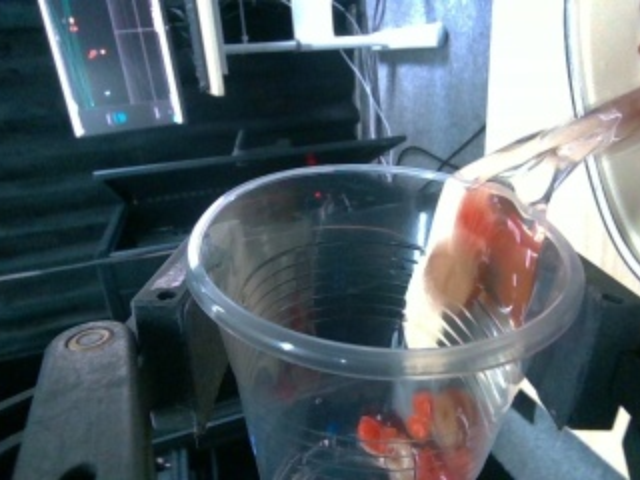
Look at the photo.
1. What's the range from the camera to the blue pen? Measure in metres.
No blue pen in view, so I can't say.
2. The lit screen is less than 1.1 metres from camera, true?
No.
